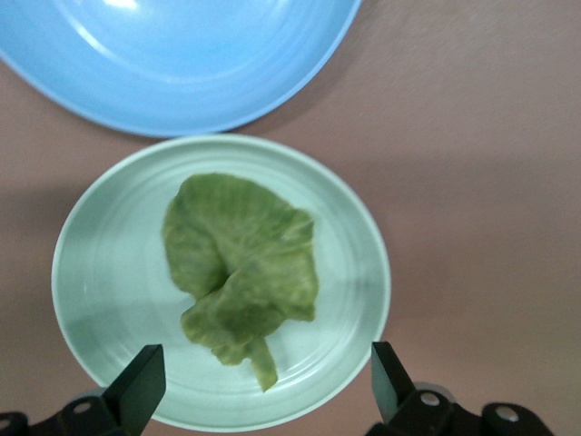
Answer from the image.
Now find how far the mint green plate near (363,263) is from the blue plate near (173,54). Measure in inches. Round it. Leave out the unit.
6
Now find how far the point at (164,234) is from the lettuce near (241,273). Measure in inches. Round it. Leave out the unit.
2
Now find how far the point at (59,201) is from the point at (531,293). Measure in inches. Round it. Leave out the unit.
13
